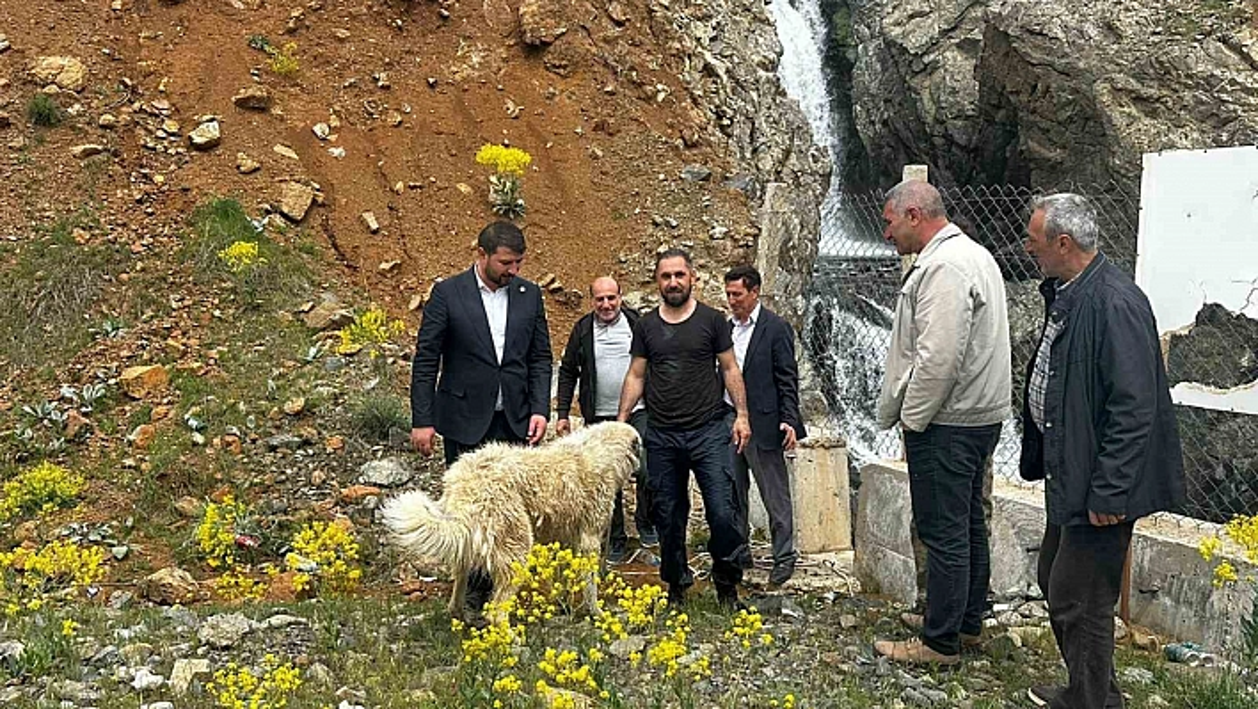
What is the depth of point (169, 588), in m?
7.141
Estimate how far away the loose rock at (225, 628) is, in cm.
518.8
